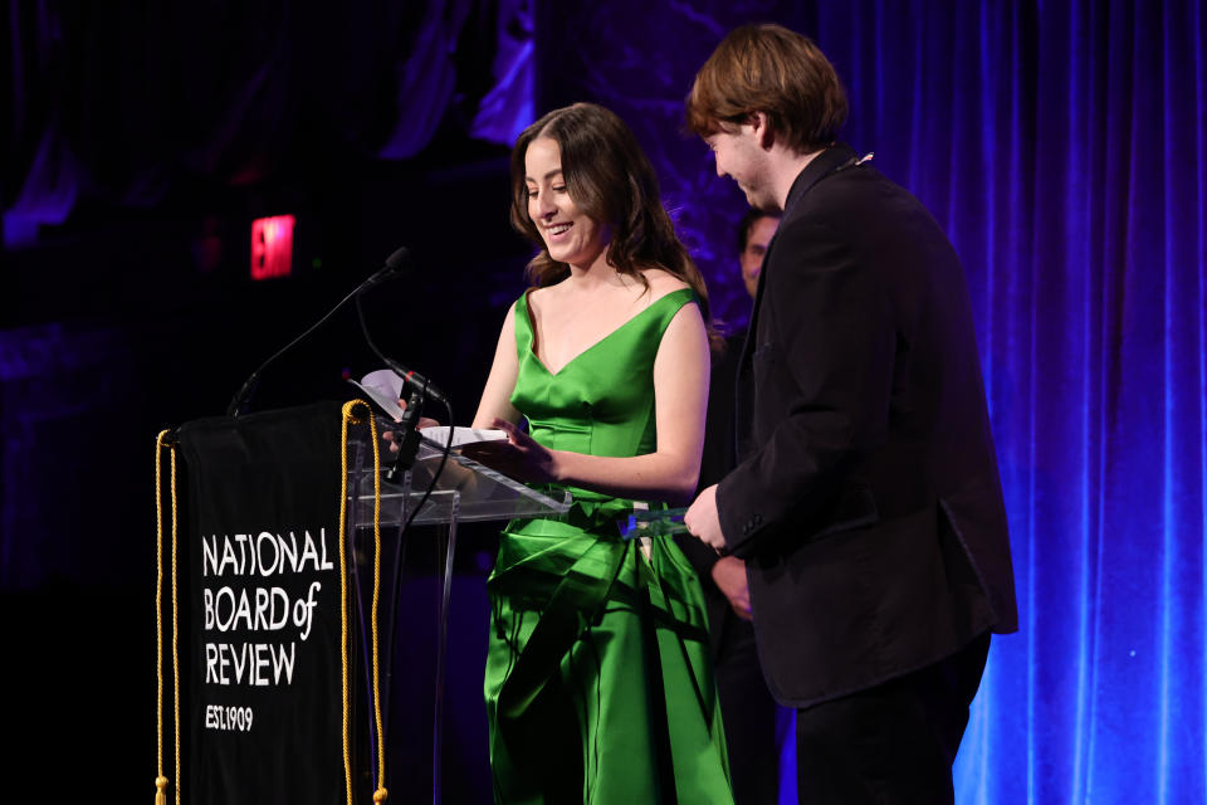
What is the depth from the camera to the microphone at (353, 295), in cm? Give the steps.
Edge pixels: (227, 413), (407, 247)
Actual size parallel to the image plane ≈ 35.8 cm
Size in the image = √((407 - 227)² + (413 - 247)²) = 245 px
Focal length ≈ 3290 px
Depth = focal length · actual size / size in the image = 3290 · 35.8 / 245 = 480.7 cm
